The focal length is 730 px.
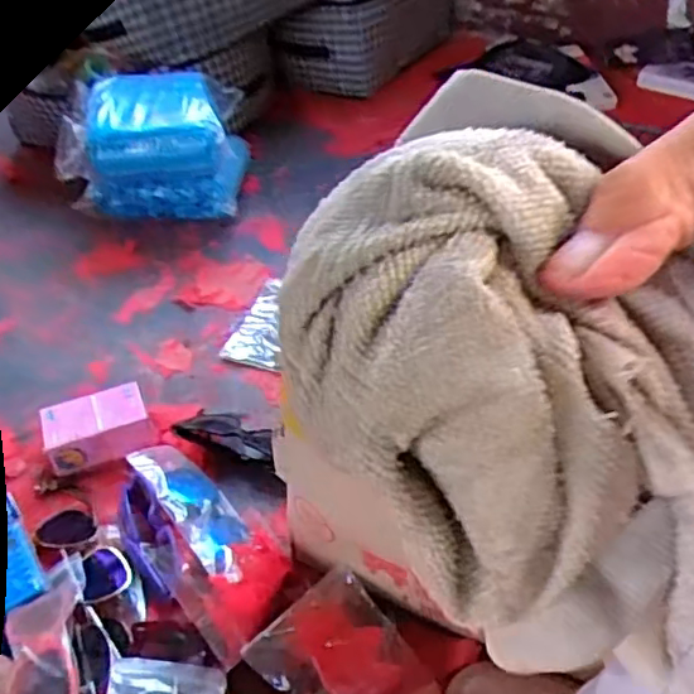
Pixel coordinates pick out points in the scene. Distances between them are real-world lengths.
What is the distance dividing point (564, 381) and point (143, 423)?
695mm

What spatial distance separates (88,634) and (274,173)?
2.501ft

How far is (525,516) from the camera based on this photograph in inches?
5.44

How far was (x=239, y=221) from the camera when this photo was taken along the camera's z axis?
106.6 centimetres

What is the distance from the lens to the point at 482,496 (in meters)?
0.14

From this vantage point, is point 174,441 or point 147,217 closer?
point 174,441

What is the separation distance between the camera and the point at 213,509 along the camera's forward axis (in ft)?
2.35

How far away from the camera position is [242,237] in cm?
104.0

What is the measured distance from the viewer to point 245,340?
0.91m

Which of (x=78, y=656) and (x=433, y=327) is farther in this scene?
(x=78, y=656)

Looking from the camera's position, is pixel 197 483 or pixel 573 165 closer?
pixel 573 165

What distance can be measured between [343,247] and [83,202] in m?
1.01

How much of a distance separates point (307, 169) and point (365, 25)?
366 millimetres

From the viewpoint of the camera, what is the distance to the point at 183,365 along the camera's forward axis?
89.2 centimetres

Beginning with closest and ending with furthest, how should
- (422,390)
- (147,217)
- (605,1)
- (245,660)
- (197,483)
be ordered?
(422,390)
(245,660)
(197,483)
(147,217)
(605,1)

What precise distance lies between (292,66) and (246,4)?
13.8 centimetres

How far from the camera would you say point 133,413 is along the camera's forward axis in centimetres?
79.2

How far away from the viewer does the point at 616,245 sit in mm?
147

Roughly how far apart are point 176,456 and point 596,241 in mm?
678

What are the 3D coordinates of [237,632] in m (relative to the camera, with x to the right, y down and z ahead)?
(-0.087, 0.228, 0.583)

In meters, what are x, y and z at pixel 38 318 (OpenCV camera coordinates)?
(-0.384, -0.035, 0.912)

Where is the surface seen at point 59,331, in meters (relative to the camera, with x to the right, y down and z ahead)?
(-0.356, -0.020, 0.908)

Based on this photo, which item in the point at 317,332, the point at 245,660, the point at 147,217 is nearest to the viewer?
the point at 317,332
